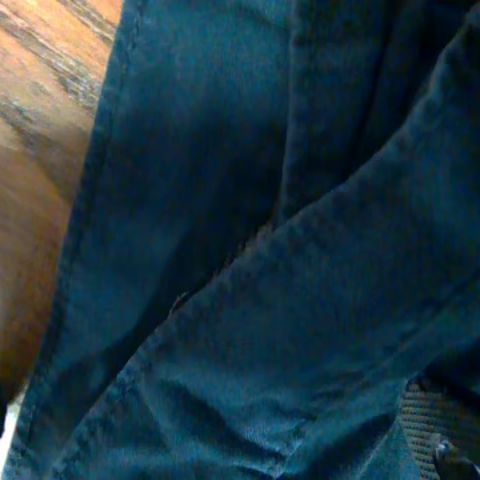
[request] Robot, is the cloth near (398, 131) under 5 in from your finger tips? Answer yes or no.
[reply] Yes
